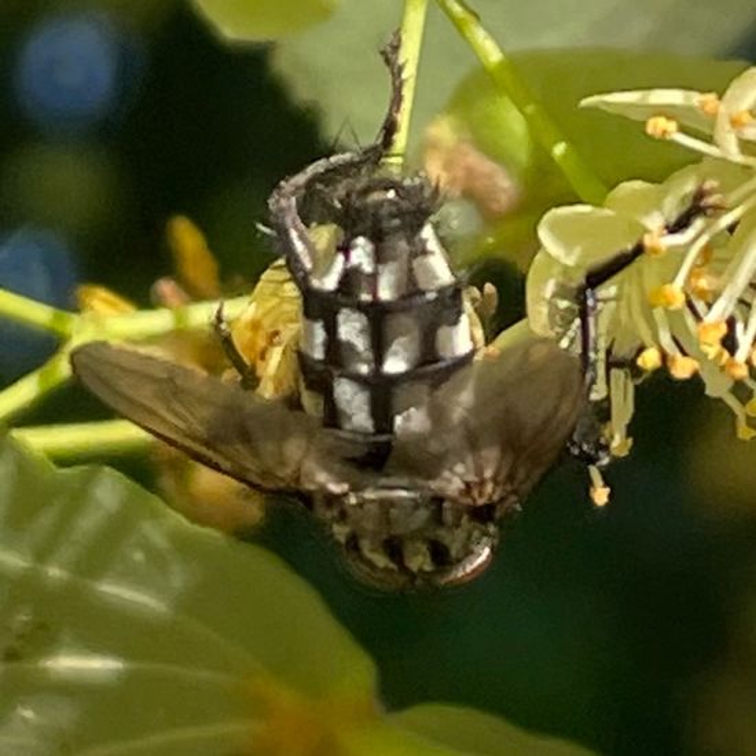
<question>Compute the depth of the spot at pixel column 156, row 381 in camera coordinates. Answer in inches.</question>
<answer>Looks like 4.9 inches.</answer>
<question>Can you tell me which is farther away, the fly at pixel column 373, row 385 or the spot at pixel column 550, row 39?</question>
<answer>The more distant is the spot at pixel column 550, row 39.</answer>
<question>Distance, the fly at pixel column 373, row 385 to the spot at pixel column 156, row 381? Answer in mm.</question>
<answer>Approximately 6 millimetres.</answer>
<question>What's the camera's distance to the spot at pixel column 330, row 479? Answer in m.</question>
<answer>The depth is 0.125 metres.</answer>
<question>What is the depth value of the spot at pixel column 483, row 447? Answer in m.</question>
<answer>Its depth is about 0.123 metres.</answer>
